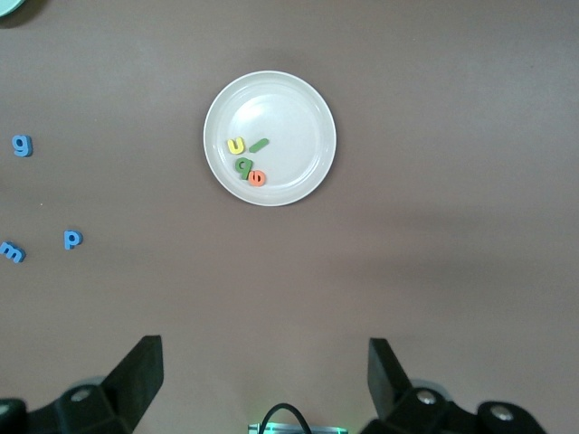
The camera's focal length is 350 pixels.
Is distance camera to the surface at (210, 26) smaller than 30 inches? Reply YES or NO. YES
distance camera the surface at (371, 160)
[inches] Just the number. 21.7
Camera distance of the surface at (178, 183) in inches? Just the number. 22.3
the depth at the surface at (364, 193) in inches? Just the number. 22.2
The surface at (160, 325) or the surface at (103, 30): which one is farther away from the camera? surface at (160, 325)
Please compute the straight-line distance between the surface at (364, 193) and the surface at (103, 30). [inches] Just the number. 18.2
Tell me the distance between the camera and the surface at (147, 232). [inches] Just the number. 23.2
